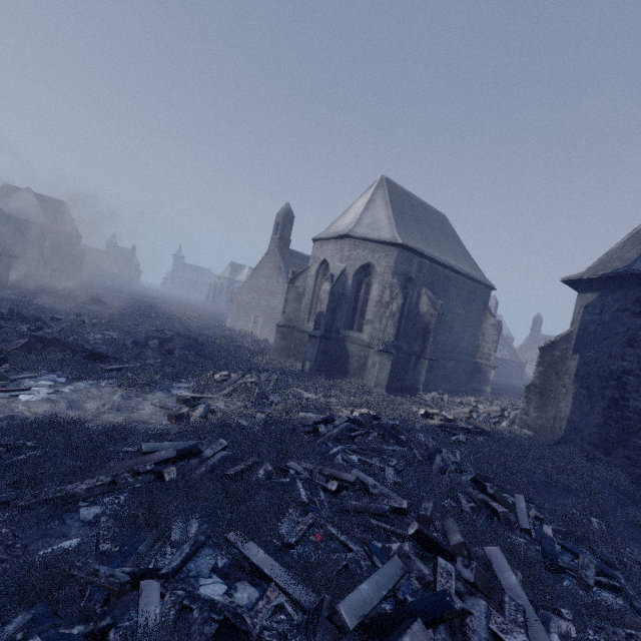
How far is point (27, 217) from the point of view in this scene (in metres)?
43.5

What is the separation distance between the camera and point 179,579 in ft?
11.8

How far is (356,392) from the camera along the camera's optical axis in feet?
45.5

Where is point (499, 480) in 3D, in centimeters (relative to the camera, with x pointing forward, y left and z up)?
(786, -438, -392)

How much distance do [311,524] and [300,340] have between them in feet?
43.5

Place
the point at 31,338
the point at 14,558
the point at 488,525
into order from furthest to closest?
the point at 31,338, the point at 488,525, the point at 14,558

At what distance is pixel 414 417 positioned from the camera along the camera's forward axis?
11.8m

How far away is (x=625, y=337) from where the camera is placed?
1139 cm

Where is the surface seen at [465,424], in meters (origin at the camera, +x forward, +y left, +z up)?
(11.80, -5.33, -3.82)

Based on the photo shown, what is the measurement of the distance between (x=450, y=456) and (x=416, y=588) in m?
5.52

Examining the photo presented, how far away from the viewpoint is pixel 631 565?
17.9 ft

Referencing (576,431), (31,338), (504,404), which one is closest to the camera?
(31,338)

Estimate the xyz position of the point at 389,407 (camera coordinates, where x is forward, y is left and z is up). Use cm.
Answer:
(1236, -265, -334)

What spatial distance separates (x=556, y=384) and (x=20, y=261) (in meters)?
39.1

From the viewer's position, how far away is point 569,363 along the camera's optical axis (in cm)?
1388

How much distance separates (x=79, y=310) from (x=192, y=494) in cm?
2159

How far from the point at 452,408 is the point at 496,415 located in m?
2.72

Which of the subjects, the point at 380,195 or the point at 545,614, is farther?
the point at 380,195

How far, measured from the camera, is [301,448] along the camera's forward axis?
23.6 ft

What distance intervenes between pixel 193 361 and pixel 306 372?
522cm

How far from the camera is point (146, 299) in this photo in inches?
1975

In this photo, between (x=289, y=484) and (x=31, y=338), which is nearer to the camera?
(x=289, y=484)

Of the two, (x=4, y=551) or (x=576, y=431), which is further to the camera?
(x=576, y=431)
